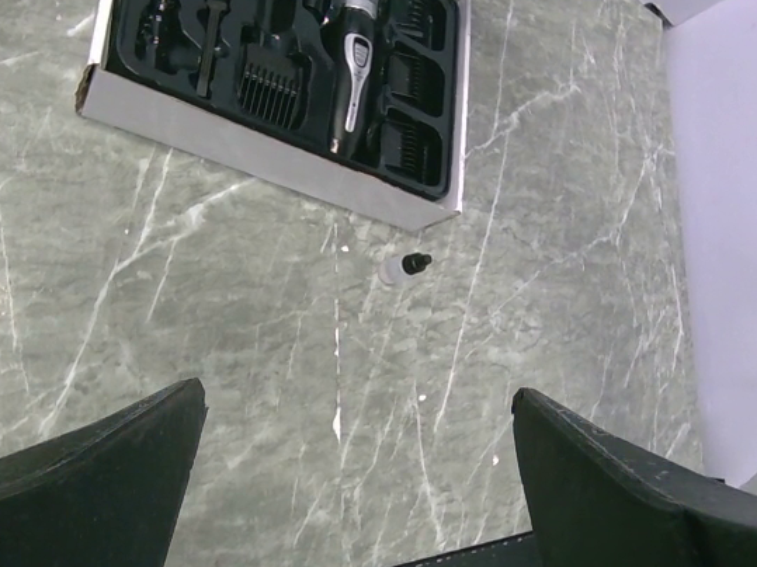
Question: Suppose the image were accidentally flipped top-to-bottom. On which side of centre would the white cardboard box seen at <110, 98> then be, left or right?
Answer: left

Question: Which has less clearance from the photo's top edge, the black-and-silver clipper or the small bottle seen at <398, 270>?
Answer: the black-and-silver clipper

